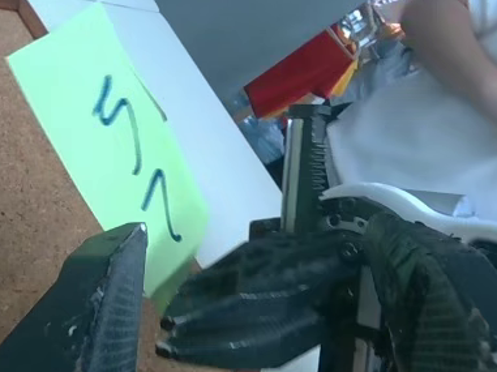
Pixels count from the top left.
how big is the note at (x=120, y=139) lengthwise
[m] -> 0.070 m.
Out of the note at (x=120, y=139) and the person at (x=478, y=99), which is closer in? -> The note.
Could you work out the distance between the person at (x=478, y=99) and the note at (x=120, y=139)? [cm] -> 79.5 cm.
